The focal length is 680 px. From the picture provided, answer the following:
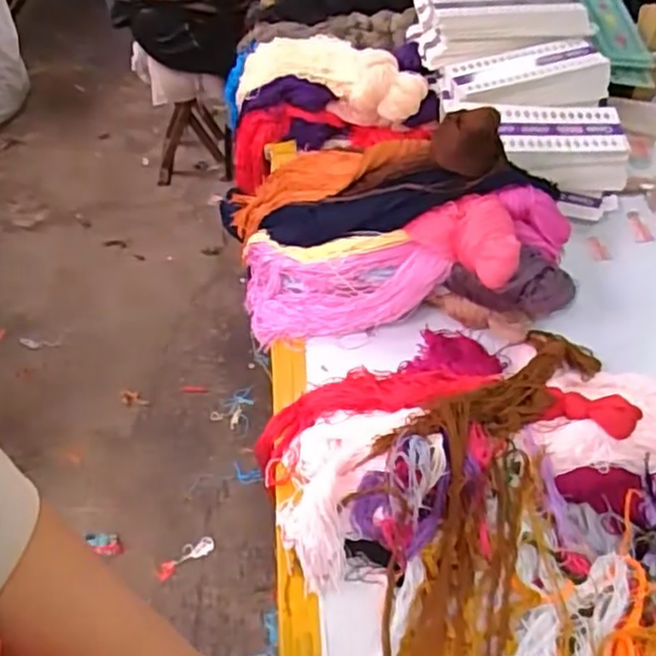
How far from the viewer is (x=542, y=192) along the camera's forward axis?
859 mm

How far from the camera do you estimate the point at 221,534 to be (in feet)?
4.59

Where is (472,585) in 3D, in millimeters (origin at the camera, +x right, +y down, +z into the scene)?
(139, 248, 644)

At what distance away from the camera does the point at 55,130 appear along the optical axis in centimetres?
239.5

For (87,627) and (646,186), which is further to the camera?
(646,186)

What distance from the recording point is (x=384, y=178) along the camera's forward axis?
0.88m

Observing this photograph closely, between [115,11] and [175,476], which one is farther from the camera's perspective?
[115,11]

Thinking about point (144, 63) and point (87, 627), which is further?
point (144, 63)

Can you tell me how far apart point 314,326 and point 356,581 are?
1.120ft

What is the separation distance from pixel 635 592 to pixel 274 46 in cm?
111.9

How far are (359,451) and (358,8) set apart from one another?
3.236ft

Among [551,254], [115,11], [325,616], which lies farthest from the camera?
[115,11]

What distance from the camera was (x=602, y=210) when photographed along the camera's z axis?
1.10 metres

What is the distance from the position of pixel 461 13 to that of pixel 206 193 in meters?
1.20

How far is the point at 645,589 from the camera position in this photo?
2.066 ft

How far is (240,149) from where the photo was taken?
126.0 cm

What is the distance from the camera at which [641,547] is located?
68.4 cm

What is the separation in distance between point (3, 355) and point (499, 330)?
1.37m

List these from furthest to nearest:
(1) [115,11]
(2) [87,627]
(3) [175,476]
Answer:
1. (1) [115,11]
2. (3) [175,476]
3. (2) [87,627]

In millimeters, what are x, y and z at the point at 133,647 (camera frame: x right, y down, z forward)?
(-89, 147, 308)

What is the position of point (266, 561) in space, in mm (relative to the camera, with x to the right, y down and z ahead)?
(-125, 476, 1363)

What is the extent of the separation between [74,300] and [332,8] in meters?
1.05

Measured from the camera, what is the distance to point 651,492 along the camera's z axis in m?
0.72
